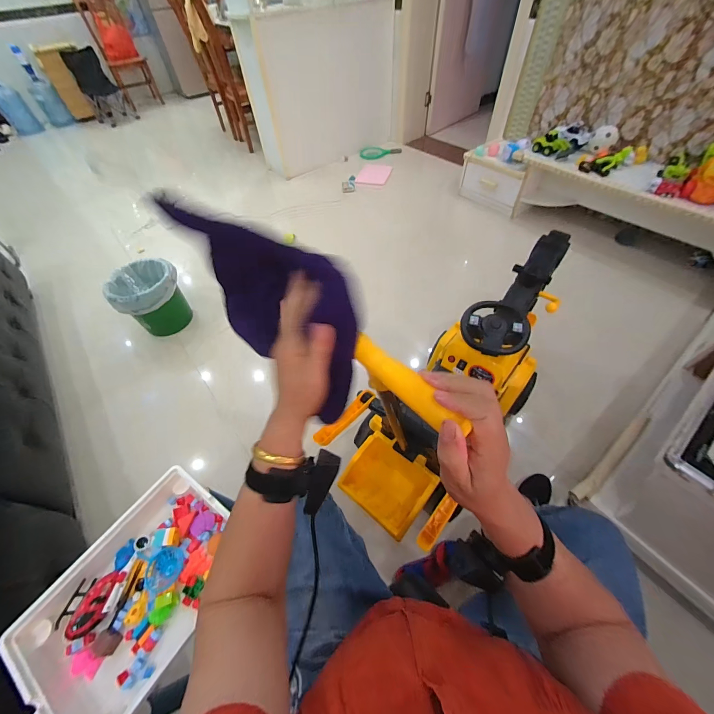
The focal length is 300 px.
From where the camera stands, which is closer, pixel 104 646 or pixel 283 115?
pixel 104 646

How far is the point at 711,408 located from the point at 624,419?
345 millimetres

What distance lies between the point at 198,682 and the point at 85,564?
1.856 feet

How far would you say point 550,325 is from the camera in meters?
1.262

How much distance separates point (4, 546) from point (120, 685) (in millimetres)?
400

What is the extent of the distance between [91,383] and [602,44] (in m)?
2.711

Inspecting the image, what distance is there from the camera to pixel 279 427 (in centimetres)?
32.1

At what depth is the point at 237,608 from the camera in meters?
0.284

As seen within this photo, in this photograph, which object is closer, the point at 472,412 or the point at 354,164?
the point at 472,412

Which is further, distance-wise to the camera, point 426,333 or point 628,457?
point 426,333

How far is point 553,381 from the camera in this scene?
1.198 metres

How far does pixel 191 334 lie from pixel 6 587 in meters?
0.981

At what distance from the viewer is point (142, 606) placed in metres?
0.595

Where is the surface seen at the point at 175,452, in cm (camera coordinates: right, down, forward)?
(-68.3, 35.9, 114.5)

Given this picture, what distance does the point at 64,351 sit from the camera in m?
1.350

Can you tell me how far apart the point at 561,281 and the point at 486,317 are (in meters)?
0.623

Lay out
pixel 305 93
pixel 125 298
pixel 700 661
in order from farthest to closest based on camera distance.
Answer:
1. pixel 305 93
2. pixel 125 298
3. pixel 700 661

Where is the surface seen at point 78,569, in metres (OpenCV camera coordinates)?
(-0.548, 0.418, 0.599)

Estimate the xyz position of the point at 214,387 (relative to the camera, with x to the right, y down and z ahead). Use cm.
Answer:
(-61.5, 13.0, 131.8)

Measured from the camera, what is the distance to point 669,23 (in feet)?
4.065

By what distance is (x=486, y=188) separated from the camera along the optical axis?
186.1 cm

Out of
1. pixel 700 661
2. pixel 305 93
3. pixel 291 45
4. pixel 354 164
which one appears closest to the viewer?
pixel 700 661

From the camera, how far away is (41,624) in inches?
22.07
